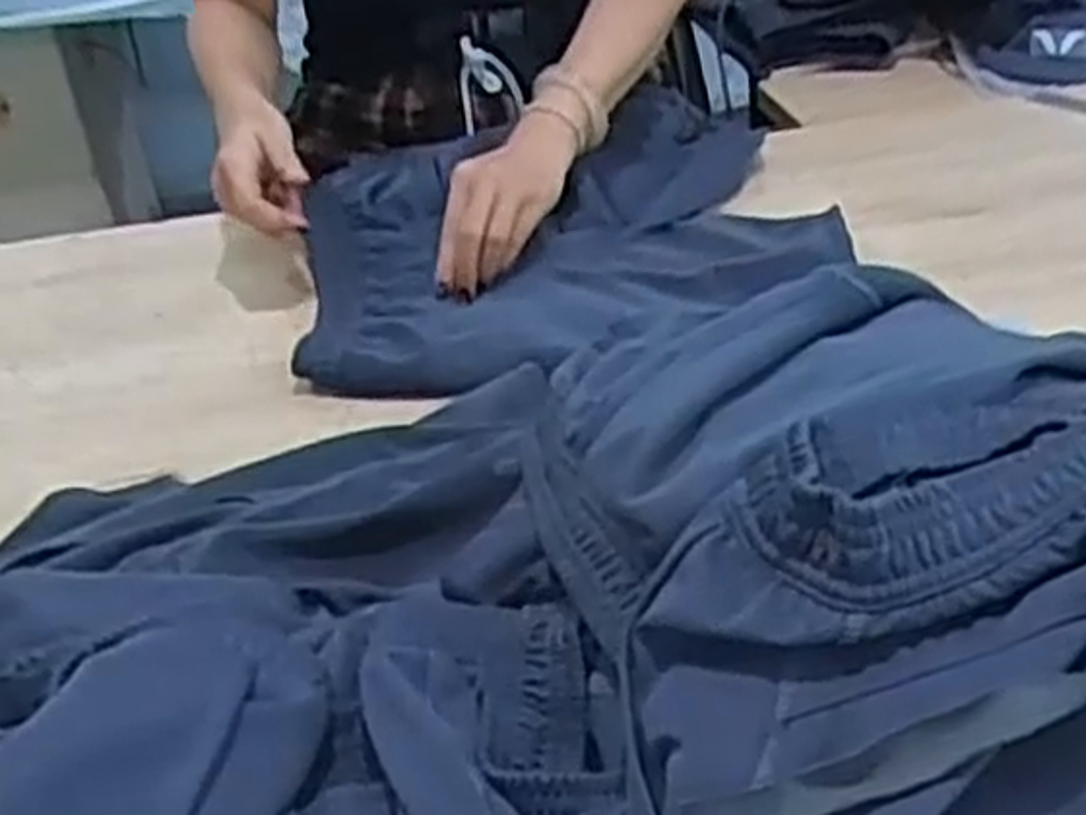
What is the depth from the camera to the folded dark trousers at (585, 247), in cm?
106.0
